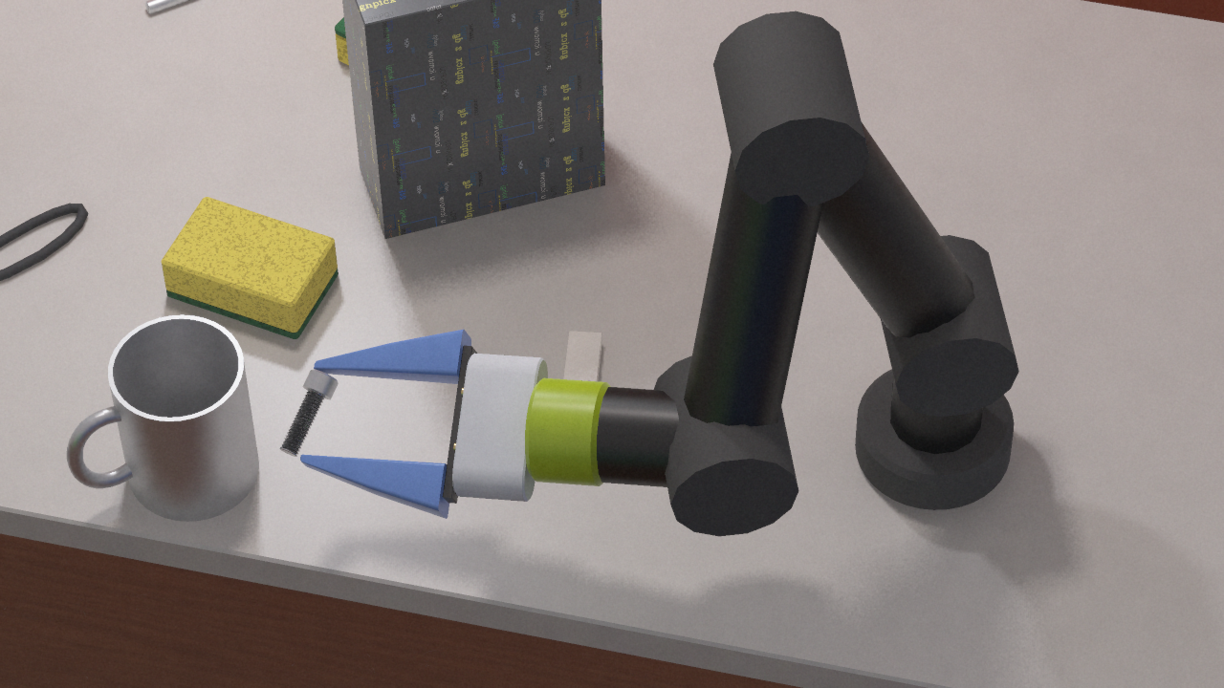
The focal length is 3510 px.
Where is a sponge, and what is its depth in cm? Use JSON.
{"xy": [250, 268], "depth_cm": 226.9}
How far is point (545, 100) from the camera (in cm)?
227.5
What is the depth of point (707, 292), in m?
1.994
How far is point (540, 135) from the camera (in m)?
2.299
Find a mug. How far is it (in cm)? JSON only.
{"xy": [177, 450], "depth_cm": 213.1}
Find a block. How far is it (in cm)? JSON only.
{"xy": [583, 355], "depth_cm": 225.2}
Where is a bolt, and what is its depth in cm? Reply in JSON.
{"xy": [307, 412], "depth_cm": 209.8}
